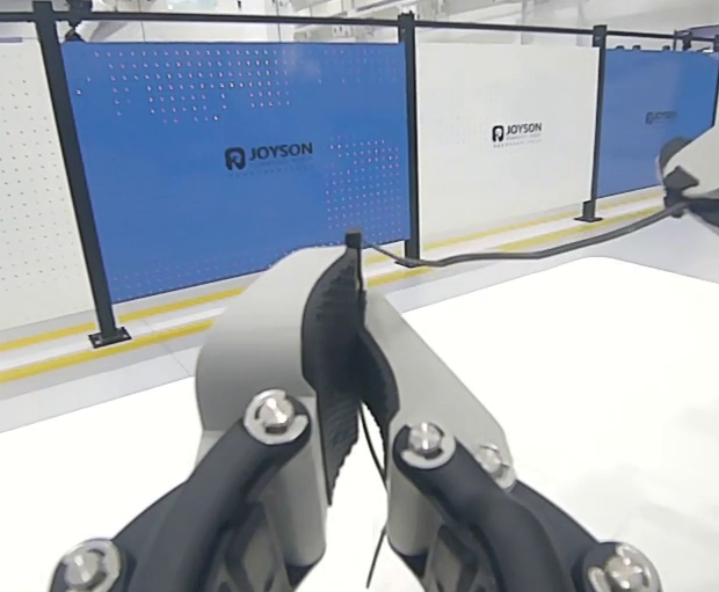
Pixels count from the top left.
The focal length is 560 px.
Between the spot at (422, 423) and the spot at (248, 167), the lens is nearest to the spot at (422, 423).
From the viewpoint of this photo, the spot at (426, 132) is 2.61 m away.
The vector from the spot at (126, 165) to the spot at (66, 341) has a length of 0.69 m.
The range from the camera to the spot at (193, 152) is 2.03 m.
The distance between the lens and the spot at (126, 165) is 1.92 m.
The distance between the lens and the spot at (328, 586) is 0.28 m.
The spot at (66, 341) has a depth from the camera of 2.00 m.
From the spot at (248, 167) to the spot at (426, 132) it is 0.91 m.
